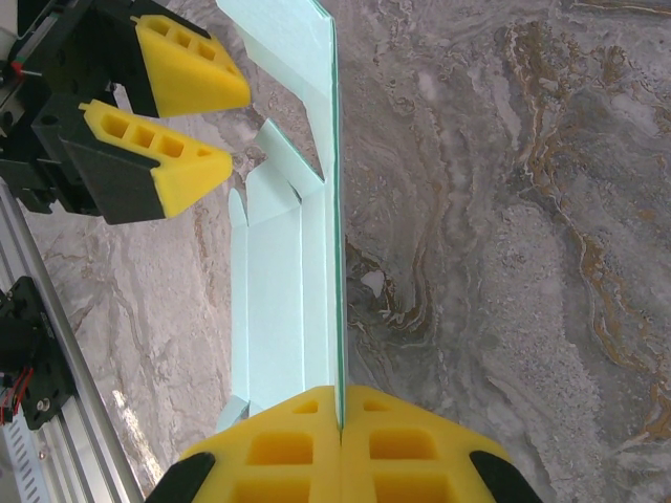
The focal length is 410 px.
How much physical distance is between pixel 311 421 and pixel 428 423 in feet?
0.068

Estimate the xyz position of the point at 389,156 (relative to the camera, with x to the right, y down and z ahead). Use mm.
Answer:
(46, -83, 357)

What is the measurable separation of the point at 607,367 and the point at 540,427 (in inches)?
2.18

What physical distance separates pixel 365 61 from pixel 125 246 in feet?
1.112

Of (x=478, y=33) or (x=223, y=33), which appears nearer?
(x=478, y=33)

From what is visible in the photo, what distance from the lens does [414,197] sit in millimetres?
337

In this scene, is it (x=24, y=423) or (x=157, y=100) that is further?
(x=24, y=423)

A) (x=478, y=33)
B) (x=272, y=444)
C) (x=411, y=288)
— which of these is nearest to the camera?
(x=272, y=444)

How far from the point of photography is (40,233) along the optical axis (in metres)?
0.563

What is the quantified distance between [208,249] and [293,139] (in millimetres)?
141

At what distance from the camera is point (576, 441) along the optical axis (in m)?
0.247

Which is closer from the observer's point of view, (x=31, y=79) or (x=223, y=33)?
(x=31, y=79)

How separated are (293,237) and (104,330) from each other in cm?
32.1

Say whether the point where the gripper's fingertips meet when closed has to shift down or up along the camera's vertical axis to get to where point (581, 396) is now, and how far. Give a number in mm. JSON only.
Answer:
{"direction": "down", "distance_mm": 55}

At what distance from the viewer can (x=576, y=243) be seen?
276mm

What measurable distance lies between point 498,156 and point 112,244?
0.435 metres

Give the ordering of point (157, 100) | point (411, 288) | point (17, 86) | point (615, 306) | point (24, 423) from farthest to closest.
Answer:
point (24, 423), point (411, 288), point (615, 306), point (157, 100), point (17, 86)

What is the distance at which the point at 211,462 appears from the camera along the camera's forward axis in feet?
0.204

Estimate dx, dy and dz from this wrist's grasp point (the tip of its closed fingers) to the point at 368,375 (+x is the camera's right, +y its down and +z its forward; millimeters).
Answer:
(23, 59, 220)

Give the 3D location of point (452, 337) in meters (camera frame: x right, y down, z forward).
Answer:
(0.083, 0.062, 0.294)

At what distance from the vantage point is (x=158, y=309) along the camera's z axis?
42.7 cm

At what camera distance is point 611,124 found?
0.287 m

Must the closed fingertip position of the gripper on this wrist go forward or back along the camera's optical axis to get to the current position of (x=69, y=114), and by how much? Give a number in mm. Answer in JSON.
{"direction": "forward", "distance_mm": 73}

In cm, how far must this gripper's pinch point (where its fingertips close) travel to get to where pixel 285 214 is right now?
18.1

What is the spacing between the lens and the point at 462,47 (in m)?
0.355

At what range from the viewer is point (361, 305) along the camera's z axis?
0.332 m

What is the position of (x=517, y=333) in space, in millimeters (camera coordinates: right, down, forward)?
(123, 56, 277)
